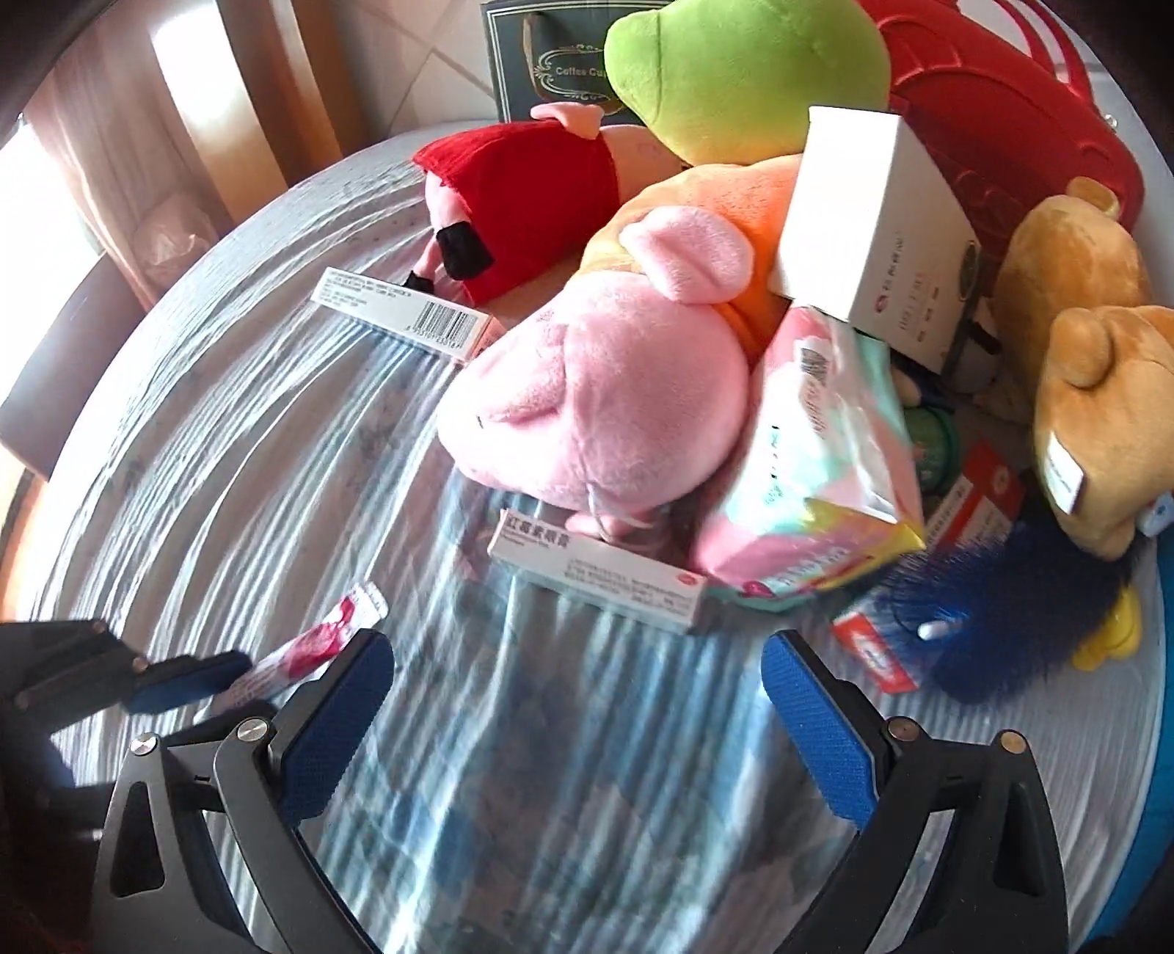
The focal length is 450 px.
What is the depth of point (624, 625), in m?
0.160
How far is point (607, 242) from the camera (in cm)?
14.4
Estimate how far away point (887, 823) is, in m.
0.042
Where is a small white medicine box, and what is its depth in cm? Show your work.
Pixel: (596, 569)
Endpoints: (494, 534), (699, 609)
Size in pixels = sqrt((699 - 494)^2 + (609 - 534)^2) = 218 px
Actual size ≈ 7.1 cm
Depth = focal length * actual size / size in pixels = 450 * 7.1 / 218 = 14.7 cm
